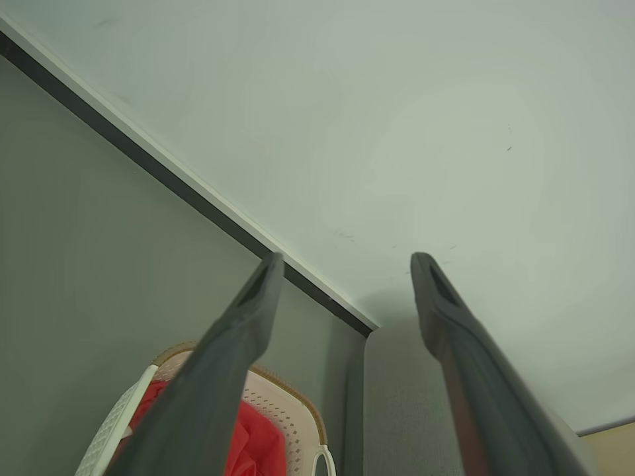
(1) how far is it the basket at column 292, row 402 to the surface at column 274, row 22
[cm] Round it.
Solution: 59 cm
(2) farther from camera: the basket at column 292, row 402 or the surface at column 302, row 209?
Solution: the surface at column 302, row 209
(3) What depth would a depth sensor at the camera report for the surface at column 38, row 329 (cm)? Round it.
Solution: 42 cm
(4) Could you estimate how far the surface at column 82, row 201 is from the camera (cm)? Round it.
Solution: 55 cm
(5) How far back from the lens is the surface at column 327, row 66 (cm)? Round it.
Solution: 53 cm
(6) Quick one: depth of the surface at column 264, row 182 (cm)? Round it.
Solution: 66 cm
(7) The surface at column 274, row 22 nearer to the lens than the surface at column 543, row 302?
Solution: yep
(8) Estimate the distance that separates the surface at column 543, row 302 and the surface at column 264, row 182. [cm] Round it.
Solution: 77 cm
